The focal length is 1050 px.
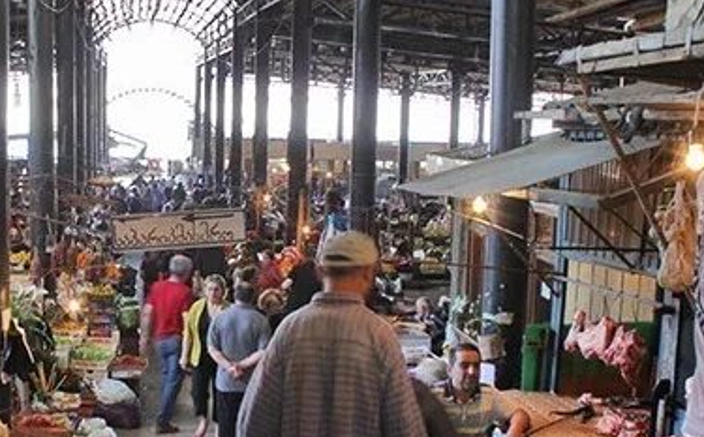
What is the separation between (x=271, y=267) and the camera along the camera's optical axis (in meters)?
14.2

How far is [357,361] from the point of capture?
349cm

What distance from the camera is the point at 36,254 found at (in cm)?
1407

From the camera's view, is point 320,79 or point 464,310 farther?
point 320,79

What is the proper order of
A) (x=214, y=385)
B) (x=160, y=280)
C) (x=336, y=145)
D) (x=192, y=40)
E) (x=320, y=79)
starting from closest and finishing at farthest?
1. (x=214, y=385)
2. (x=160, y=280)
3. (x=336, y=145)
4. (x=320, y=79)
5. (x=192, y=40)

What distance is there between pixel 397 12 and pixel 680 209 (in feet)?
59.0

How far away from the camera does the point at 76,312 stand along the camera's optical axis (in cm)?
1220

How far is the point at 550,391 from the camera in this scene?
819 centimetres

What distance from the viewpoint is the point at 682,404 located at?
21.0 feet

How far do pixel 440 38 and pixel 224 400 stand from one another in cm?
1450

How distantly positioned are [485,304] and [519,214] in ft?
2.69

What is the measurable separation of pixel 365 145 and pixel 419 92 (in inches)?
1166

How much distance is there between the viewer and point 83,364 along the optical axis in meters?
10.3

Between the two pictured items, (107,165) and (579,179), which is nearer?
(579,179)

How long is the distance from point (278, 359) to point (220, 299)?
20.9ft

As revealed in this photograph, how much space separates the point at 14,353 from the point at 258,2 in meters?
22.2

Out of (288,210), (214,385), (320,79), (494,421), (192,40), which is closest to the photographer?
(494,421)

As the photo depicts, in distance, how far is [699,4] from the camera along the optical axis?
39.5 ft

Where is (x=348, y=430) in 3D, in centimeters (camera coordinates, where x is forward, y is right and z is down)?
(348, -1, 70)

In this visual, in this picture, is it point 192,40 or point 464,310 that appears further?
point 192,40

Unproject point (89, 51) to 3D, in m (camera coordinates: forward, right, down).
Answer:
(32.19, -8.13, -5.20)

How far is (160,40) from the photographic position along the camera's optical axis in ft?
191

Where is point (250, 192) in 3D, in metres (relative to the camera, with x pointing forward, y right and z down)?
(24.59, -2.37, -0.61)
